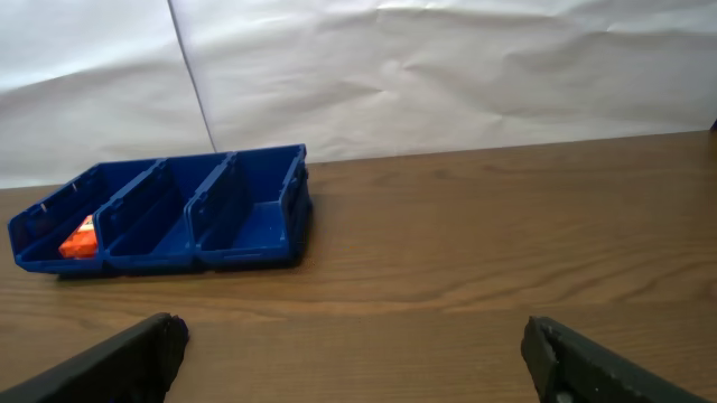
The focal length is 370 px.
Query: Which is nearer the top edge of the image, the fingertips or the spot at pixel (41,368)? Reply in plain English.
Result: The fingertips are nearer the top of the image than the spot at pixel (41,368).
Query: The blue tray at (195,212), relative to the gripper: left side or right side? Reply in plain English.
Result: The lateral correction needed for the blue tray at (195,212) is to the left.
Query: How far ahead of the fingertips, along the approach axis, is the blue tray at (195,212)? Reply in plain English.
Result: Looking down the gripper's axis, the fingertips are behind the blue tray at (195,212) by 24.9 cm.
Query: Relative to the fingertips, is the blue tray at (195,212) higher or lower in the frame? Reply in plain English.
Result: In the frame, the blue tray at (195,212) appears higher than the fingertips.
